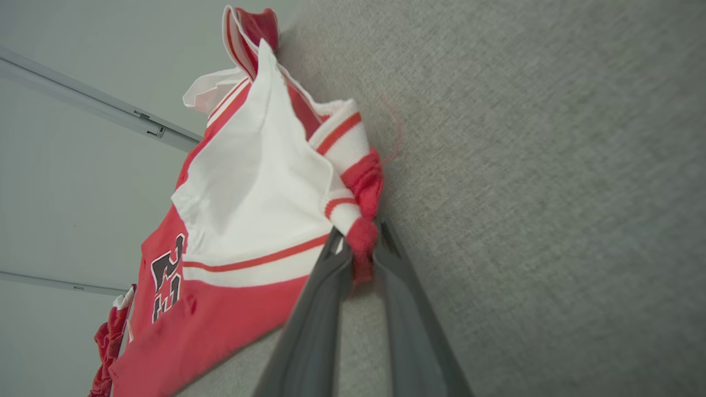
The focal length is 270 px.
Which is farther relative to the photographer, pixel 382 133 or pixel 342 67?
pixel 342 67

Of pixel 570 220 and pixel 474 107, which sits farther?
pixel 474 107

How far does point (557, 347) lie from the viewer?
2.57 inches

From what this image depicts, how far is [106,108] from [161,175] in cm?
22.7

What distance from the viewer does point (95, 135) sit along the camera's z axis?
2.211ft

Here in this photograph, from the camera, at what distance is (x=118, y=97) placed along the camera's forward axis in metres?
0.62

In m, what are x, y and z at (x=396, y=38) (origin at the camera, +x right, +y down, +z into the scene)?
(0.020, -0.071, 0.121)

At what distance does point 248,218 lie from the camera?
15.1cm

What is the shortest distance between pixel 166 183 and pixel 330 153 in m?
0.92

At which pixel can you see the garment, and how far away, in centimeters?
(361,243), 8.1 centimeters

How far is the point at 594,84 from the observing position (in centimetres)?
6.7

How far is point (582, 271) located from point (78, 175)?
42.13 inches

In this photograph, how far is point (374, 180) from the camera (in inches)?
3.71

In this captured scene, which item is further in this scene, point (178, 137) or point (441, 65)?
point (178, 137)

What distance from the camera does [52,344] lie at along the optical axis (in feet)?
3.11

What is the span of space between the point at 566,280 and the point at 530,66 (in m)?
0.06

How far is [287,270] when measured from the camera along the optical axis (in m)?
0.12

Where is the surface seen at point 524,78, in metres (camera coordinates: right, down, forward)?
(0.051, -0.035, 0.079)
